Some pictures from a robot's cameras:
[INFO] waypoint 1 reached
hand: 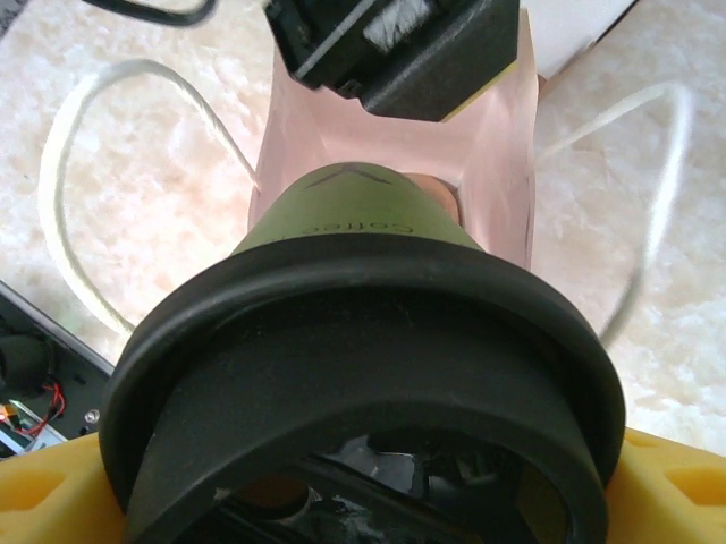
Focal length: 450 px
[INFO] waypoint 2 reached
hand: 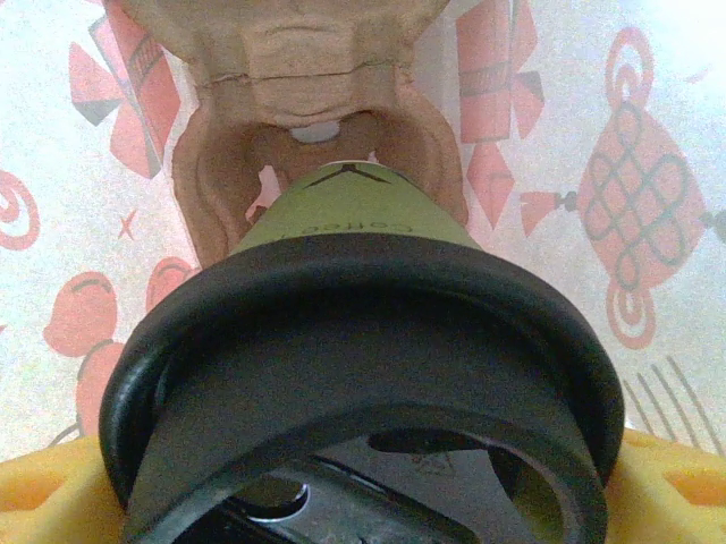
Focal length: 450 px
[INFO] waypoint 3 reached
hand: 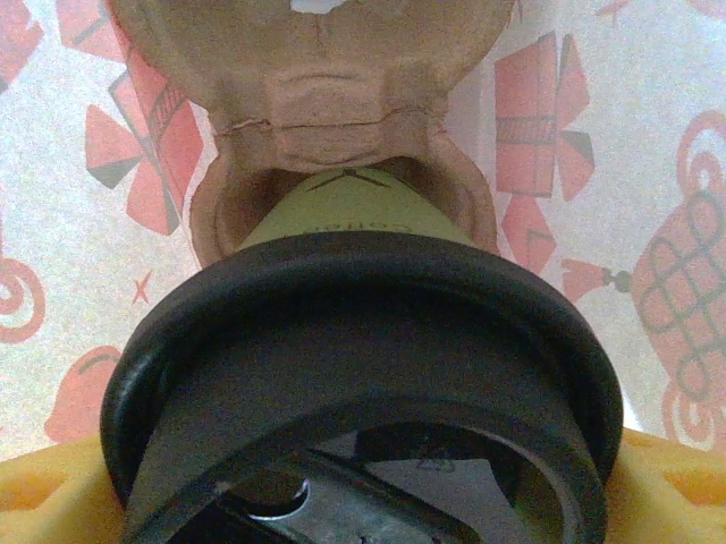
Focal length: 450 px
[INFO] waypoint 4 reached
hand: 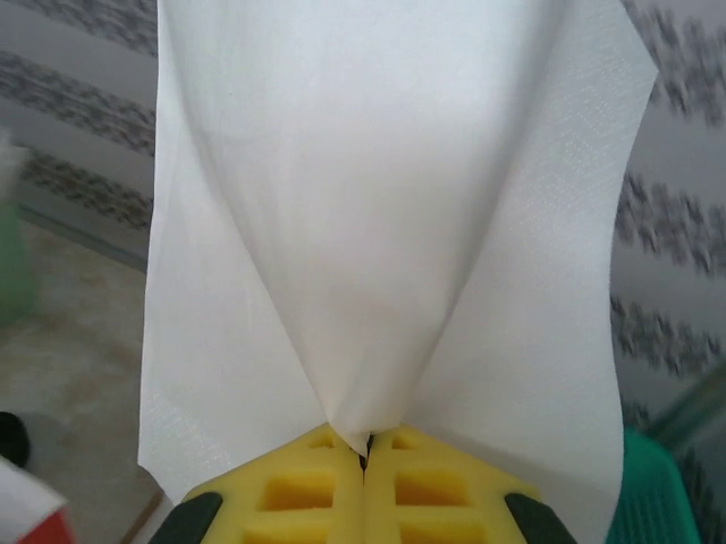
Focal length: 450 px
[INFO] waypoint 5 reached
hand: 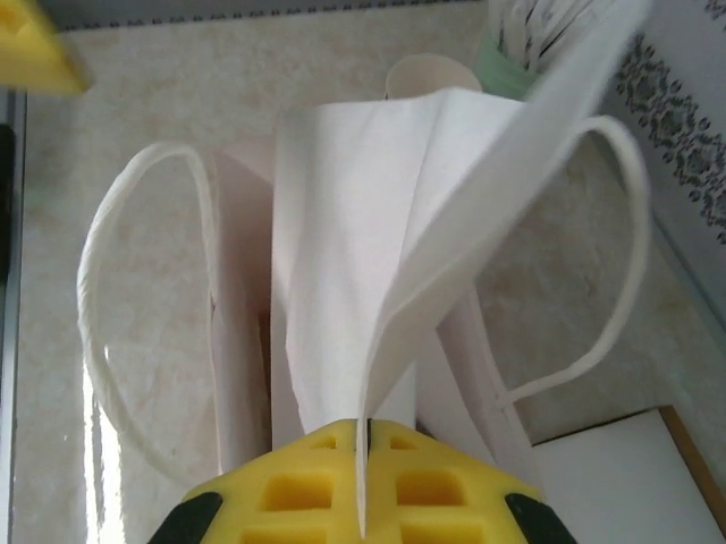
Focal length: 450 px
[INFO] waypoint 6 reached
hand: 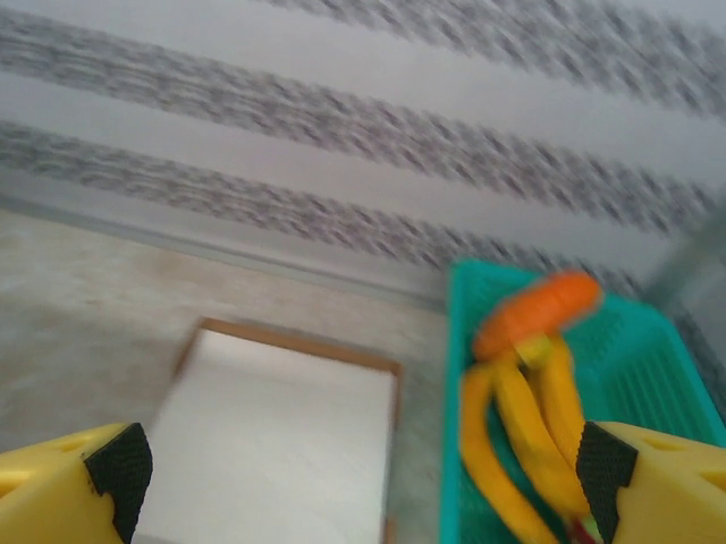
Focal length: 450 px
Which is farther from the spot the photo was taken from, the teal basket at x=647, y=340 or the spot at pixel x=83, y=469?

teal basket at x=647, y=340

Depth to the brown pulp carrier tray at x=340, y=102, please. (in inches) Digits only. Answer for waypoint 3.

5.4

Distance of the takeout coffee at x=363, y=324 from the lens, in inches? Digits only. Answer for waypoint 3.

2.7

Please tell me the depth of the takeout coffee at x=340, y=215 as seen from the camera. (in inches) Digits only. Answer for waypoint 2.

3.3

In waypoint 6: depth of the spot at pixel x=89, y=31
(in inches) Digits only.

18.0

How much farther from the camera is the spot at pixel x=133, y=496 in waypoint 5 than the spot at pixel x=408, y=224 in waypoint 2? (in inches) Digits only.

11.4

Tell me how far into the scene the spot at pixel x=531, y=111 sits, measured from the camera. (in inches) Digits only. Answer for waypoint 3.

6.6

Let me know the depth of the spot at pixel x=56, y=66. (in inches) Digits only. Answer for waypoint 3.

5.6

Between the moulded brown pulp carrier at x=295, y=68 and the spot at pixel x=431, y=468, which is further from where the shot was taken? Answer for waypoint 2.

moulded brown pulp carrier at x=295, y=68

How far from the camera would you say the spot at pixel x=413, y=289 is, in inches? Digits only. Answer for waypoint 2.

2.5

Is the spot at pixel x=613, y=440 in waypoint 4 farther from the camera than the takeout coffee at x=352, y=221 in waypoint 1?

Yes.

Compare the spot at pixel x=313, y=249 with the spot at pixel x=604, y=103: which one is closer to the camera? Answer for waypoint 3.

spot at pixel x=313, y=249

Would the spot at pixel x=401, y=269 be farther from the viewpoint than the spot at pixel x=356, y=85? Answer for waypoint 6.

Yes.

